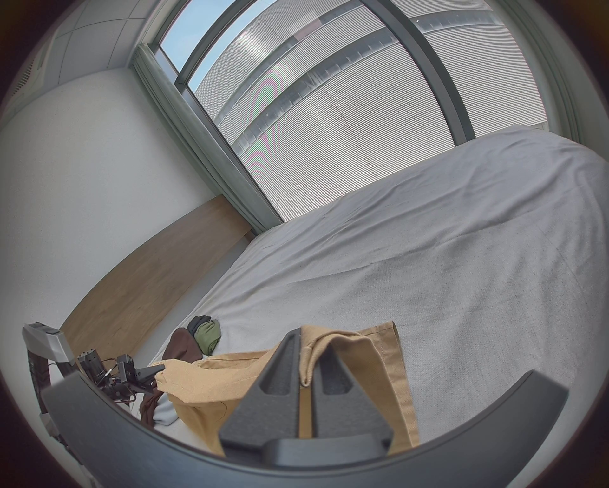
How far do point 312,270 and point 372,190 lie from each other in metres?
0.51

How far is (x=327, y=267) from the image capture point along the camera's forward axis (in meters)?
0.43

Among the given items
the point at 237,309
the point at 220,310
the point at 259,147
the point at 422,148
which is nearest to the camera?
the point at 237,309

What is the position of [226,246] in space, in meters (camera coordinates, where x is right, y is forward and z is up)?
(-0.566, 1.145, -0.017)

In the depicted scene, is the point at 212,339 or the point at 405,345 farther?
the point at 212,339

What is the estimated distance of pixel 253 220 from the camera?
1293 millimetres

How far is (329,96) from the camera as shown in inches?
29.50

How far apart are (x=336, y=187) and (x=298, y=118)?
0.51 meters

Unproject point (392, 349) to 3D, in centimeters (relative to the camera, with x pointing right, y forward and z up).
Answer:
(11.0, 16.8, -13.0)

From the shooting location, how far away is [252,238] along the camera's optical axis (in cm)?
137.4

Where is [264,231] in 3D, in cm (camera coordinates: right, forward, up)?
(-32.9, 133.6, 10.3)

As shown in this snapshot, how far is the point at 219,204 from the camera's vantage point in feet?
3.95

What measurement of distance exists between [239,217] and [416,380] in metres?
1.41

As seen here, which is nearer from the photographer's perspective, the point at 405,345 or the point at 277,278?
the point at 405,345

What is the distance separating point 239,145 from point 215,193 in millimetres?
447

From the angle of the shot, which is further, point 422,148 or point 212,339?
point 422,148

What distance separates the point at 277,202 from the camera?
1272mm

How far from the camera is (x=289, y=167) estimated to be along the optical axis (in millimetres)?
1085

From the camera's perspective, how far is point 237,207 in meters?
1.26

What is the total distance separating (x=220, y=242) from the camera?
1.12 m

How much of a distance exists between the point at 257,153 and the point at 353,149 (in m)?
0.68

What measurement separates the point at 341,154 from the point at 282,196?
1.742 feet

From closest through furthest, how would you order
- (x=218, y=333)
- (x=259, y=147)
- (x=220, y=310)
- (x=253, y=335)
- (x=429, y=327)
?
1. (x=429, y=327)
2. (x=253, y=335)
3. (x=218, y=333)
4. (x=220, y=310)
5. (x=259, y=147)
